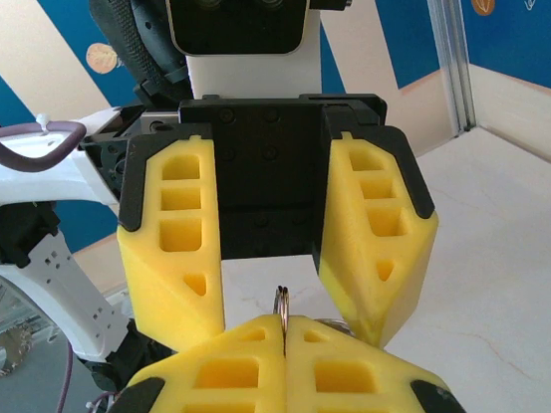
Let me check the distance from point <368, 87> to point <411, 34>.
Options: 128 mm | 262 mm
128 mm
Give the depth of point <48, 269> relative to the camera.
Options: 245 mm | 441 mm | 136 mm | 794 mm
441 mm
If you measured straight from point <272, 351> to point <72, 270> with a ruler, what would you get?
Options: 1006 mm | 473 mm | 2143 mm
473 mm
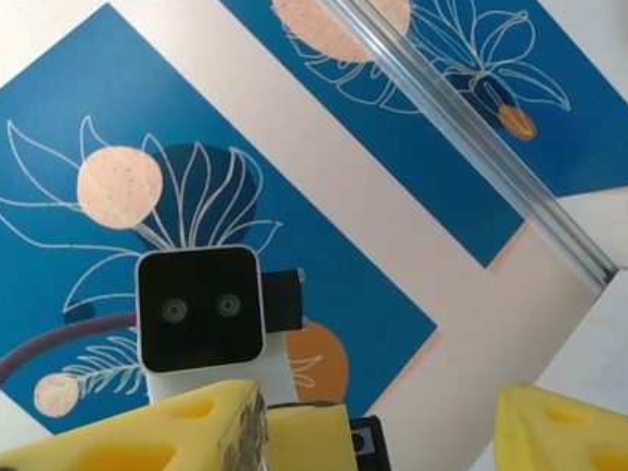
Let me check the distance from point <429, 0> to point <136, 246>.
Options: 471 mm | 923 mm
471 mm
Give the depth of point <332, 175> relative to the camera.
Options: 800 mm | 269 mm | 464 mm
800 mm
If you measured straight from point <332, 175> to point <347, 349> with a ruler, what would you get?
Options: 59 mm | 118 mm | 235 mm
235 mm
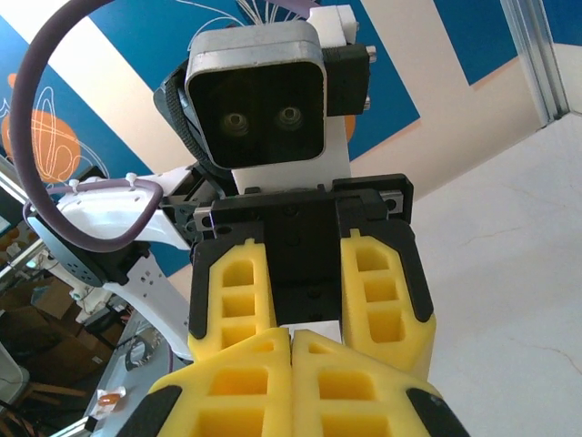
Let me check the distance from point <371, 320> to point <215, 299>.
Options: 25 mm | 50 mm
50 mm
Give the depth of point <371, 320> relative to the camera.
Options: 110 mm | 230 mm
110 mm
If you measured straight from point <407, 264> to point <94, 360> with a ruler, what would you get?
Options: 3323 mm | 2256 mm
3323 mm
